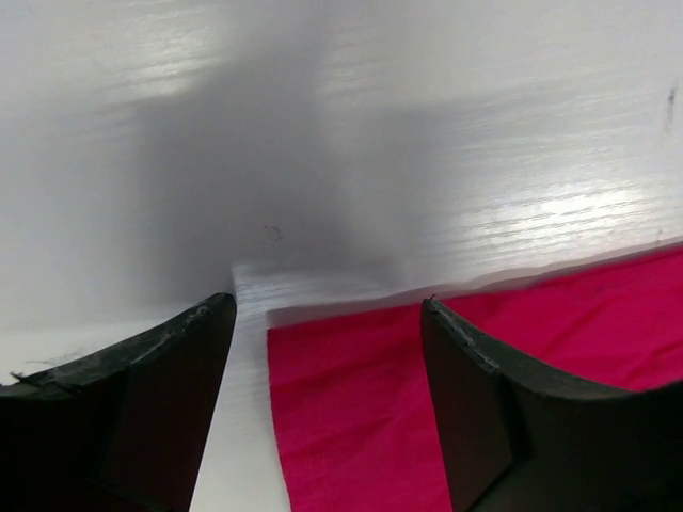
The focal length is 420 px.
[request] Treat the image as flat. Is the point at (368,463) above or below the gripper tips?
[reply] below
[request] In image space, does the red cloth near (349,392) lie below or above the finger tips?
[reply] below
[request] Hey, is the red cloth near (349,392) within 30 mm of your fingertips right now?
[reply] no
